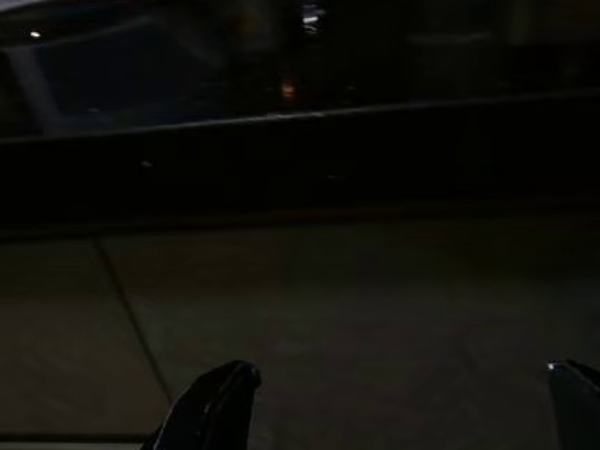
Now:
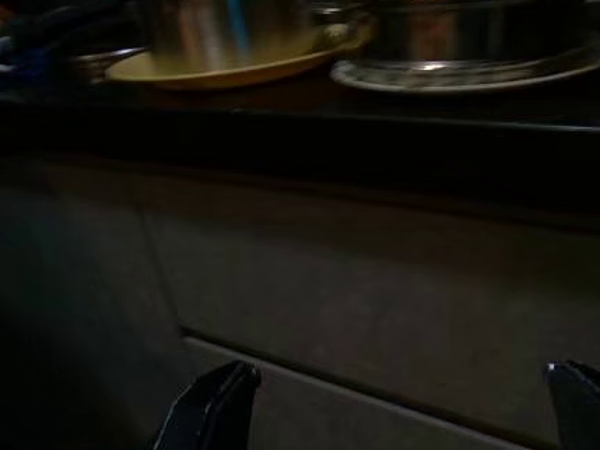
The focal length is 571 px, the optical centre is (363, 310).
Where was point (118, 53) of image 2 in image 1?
out of view
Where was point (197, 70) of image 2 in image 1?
out of view
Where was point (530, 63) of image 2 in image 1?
out of view
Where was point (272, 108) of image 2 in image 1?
out of view
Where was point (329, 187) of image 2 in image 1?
out of view
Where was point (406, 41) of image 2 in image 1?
out of view
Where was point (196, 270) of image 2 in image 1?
out of view
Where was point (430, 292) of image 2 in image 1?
out of view
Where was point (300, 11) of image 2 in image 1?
out of view
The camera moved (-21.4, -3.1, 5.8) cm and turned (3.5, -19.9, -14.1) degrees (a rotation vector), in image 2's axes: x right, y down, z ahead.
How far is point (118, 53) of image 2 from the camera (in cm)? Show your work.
Same point in image 1: out of view, so can't triangulate
Depth ≈ 58.7 cm
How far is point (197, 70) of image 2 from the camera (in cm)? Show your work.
Same point in image 1: out of view, so can't triangulate
Depth ≈ 43.3 cm
